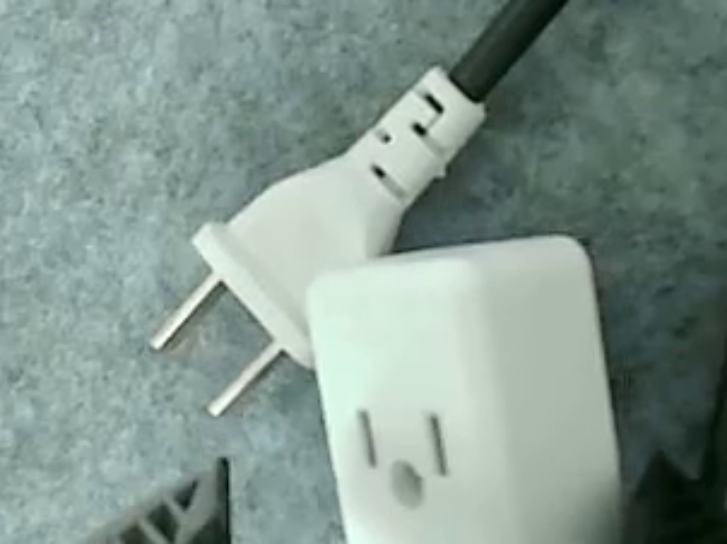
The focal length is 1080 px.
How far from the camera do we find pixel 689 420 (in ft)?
0.438

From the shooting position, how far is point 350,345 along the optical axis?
12.3 cm

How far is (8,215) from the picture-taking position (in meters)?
0.171

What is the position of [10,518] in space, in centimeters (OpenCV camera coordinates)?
(-5.6, 3.9, 17.0)

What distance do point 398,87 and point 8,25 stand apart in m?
0.066

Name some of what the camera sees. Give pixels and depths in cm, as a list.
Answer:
- white two-prong plug (311, 239): 13.6 cm
- white outlet socket (465, 444): 11.2 cm

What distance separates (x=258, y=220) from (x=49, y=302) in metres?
0.048

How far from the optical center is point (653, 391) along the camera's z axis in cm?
13.5

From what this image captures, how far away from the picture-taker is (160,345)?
155 millimetres

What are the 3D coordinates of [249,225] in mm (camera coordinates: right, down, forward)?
(-15, -6, 138)

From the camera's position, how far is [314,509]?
0.151 m

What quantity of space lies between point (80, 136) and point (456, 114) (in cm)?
6.3

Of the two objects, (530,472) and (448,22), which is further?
(448,22)

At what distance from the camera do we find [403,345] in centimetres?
11.7

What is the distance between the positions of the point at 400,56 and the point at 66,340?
6.7 cm

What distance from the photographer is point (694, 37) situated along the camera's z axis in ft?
0.443

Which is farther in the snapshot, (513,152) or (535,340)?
(513,152)

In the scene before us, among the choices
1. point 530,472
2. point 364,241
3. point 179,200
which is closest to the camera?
point 530,472
